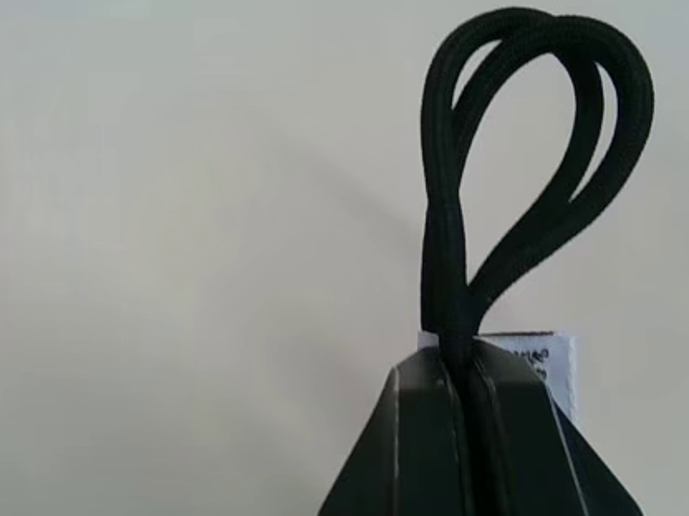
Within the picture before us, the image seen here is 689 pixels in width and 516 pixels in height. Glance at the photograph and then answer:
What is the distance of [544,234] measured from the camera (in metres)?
0.089

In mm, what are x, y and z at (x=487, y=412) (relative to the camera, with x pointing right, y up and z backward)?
(15, -17, -69)

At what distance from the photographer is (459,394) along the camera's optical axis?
0.077 metres

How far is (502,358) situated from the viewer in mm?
80

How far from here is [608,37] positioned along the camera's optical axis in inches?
3.10

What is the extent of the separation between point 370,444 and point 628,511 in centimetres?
2.7

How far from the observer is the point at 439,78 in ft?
0.275

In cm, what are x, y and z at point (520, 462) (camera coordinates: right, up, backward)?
(1.7, -2.0, -6.2)

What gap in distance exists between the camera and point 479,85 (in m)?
0.085

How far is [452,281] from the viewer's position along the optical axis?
0.084m

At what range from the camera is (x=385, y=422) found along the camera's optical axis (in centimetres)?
7.0

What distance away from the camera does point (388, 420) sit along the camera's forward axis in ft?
0.230

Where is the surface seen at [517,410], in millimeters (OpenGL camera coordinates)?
(18, -16, -67)
